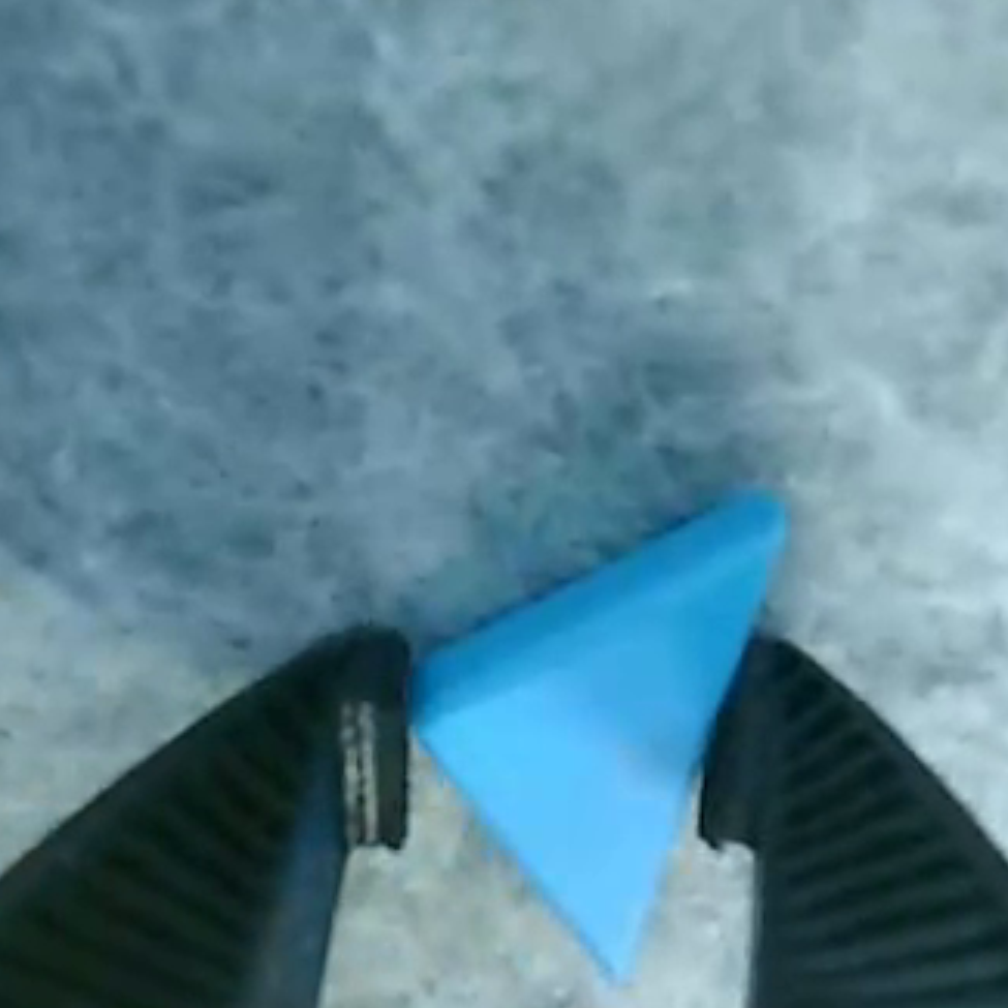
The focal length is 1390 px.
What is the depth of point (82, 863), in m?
0.09
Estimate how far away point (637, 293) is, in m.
0.10
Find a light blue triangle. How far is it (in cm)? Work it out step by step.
Pixel: (569, 714)
Edge pixels: (448, 648), (705, 740)
Size in pixels = √((705 - 448)² + (740 - 648)²) = 273 px
Real size ≈ 2.2 cm
Depth = focal length · real size / size in pixels = 1390 · 2.2 / 273 = 11.2 cm
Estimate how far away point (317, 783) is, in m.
0.10
